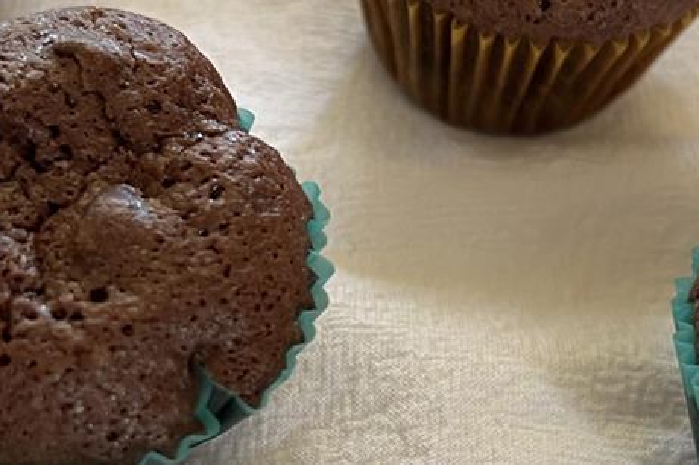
distance the chocolate cupcake at pixel 53,254 to the green paper liner at pixel 154,461 (centimeters)	2.2
closest to lens, the yellow cupcake liner at pixel 500,64 or the chocolate cupcake at pixel 53,254	chocolate cupcake
